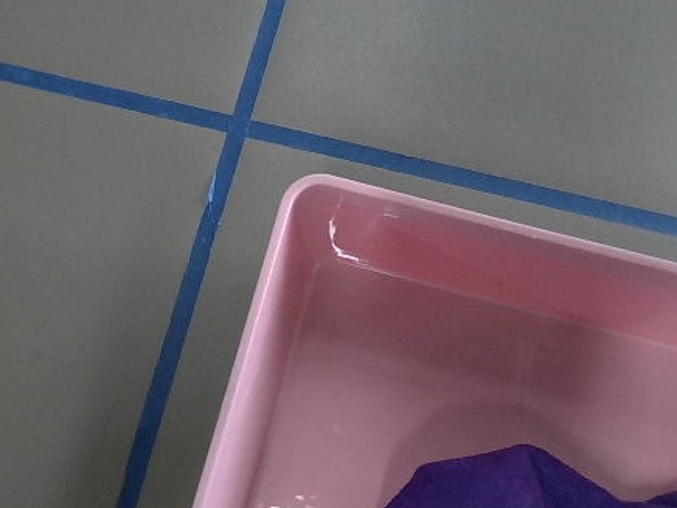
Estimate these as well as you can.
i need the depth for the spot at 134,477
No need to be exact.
It's roughly 14 in from the lens.
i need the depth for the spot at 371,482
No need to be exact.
It's roughly 13 in from the lens.
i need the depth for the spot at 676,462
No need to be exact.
It's roughly 14 in from the lens.
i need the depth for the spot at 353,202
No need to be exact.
It's roughly 11 in from the lens.
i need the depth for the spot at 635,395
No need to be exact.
It's roughly 14 in from the lens.
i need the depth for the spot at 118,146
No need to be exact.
It's roughly 15 in from the lens.
